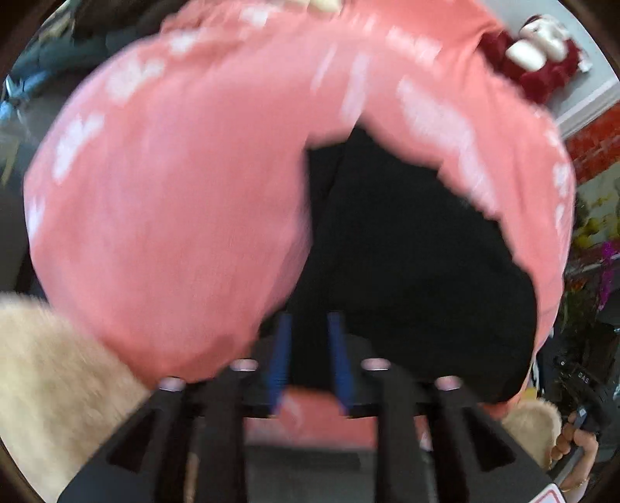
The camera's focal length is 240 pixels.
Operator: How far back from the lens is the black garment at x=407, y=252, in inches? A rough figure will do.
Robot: Around 8 inches.
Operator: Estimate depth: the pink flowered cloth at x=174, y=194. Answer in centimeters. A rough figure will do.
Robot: Around 19 centimeters.
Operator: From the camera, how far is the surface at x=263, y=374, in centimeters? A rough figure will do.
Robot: Around 7 centimeters.
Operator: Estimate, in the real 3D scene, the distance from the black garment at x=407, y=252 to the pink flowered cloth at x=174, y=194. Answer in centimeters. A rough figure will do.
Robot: Around 22 centimeters.
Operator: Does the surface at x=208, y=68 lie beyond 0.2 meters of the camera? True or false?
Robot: True.
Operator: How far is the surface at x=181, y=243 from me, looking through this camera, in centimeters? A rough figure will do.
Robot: Around 18 centimeters.
